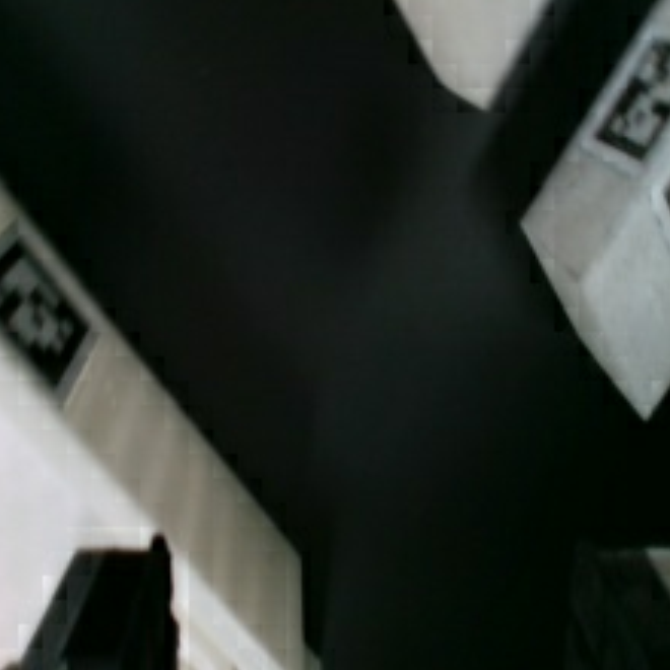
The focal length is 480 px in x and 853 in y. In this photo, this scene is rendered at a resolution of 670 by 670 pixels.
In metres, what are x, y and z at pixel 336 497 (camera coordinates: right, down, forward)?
(0.000, 0.029, 0.151)

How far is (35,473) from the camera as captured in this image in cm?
13.4

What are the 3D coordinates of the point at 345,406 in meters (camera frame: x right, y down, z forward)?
(0.003, 0.012, 0.144)

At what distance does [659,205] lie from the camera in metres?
0.112

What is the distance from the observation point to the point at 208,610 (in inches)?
4.82

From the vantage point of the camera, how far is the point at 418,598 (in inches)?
6.42

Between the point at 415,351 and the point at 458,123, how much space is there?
3.9 cm

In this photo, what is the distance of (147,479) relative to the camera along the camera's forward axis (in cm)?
12.1

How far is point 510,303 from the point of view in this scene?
0.468 ft

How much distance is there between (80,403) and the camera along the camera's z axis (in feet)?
0.375

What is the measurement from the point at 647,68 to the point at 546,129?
25 mm

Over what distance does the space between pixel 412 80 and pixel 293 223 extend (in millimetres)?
38

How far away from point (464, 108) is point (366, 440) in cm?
6.1

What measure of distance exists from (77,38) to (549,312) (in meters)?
0.135

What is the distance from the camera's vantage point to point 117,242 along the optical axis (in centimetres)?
12.7

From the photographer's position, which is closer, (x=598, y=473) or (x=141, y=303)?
(x=141, y=303)

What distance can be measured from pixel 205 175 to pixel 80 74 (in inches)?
1.25

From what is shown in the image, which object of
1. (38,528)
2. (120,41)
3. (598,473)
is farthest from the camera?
(598,473)

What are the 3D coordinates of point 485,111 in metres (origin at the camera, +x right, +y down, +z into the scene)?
(0.041, -0.034, 0.130)

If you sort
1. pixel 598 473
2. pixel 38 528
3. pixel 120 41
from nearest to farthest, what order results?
pixel 120 41 < pixel 38 528 < pixel 598 473

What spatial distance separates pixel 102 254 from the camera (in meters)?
0.128

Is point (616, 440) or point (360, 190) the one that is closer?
point (360, 190)

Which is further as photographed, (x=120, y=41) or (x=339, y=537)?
(x=339, y=537)
